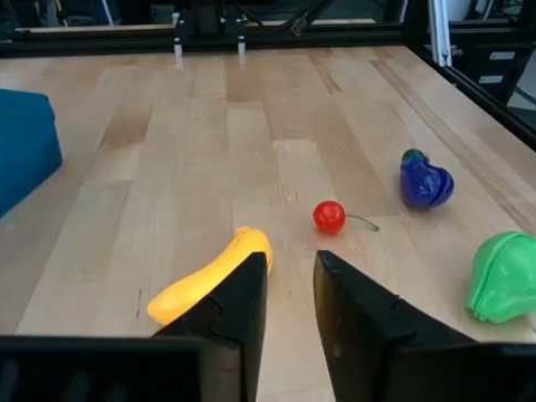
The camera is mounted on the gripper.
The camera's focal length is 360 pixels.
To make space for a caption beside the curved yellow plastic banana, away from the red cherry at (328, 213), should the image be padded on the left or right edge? left
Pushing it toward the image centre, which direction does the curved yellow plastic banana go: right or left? right
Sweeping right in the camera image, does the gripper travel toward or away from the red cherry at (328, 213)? toward
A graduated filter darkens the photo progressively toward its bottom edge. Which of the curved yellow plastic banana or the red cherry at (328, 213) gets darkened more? the curved yellow plastic banana
